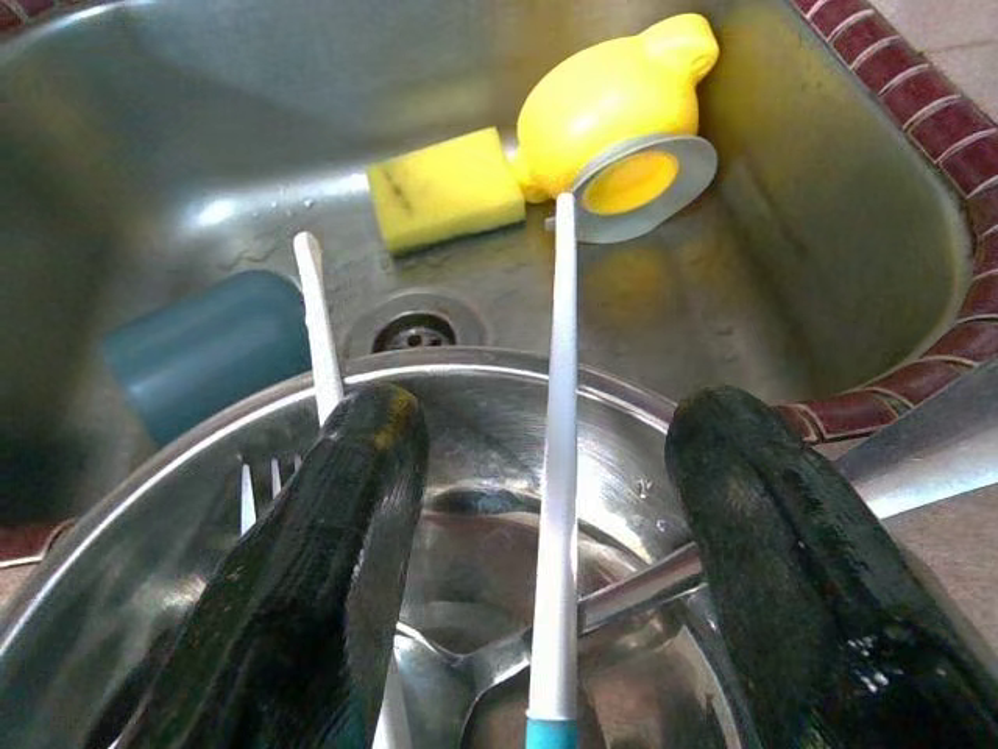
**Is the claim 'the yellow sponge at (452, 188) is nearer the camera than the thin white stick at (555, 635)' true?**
no

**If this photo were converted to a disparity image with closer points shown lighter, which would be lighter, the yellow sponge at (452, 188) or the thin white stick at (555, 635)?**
the thin white stick

